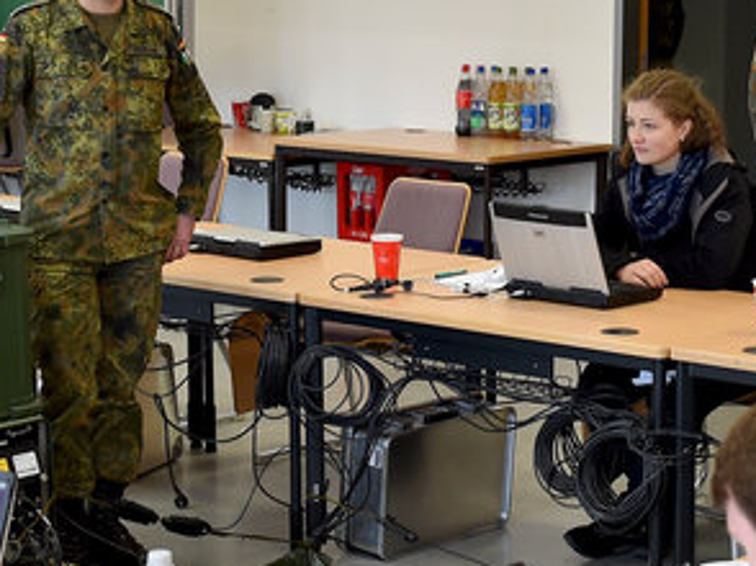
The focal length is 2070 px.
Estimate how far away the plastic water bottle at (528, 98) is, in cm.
914.1
